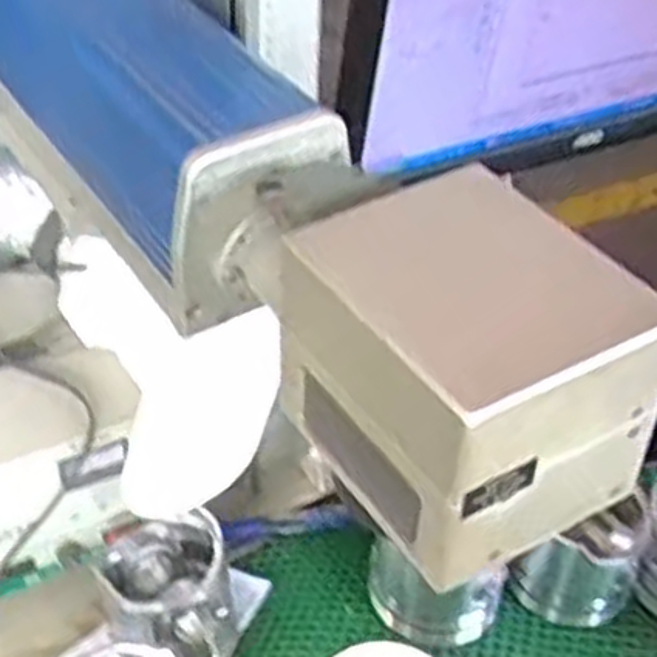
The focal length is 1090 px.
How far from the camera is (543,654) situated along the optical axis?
0.778m

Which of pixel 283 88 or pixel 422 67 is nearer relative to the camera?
pixel 283 88

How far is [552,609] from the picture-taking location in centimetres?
80.5

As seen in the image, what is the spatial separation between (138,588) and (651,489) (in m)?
0.365

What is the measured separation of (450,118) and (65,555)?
0.420m

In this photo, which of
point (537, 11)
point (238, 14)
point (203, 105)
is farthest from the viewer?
point (537, 11)

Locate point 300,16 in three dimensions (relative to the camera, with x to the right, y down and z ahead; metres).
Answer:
(-0.016, -0.179, 0.624)

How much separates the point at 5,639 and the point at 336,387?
19.30 inches

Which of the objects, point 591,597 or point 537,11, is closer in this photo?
point 537,11

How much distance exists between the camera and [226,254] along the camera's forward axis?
0.510m

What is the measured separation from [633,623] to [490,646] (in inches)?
4.30

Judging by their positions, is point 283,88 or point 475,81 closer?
point 283,88

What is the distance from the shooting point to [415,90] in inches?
28.77

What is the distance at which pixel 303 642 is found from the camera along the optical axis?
30.46 inches

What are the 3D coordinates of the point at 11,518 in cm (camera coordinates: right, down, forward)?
(-22.1, 13.3, 74.4)

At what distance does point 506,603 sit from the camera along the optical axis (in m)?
0.806

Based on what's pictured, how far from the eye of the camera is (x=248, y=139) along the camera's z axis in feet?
1.575

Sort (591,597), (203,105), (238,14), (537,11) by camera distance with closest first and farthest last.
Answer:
(203,105) → (238,14) → (537,11) → (591,597)

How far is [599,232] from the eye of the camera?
9.134 feet

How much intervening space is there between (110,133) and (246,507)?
42.8 centimetres

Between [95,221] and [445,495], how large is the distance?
29.3cm

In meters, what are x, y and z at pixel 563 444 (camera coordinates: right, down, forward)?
(0.080, 0.040, 0.392)

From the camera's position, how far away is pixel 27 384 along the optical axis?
2.525ft
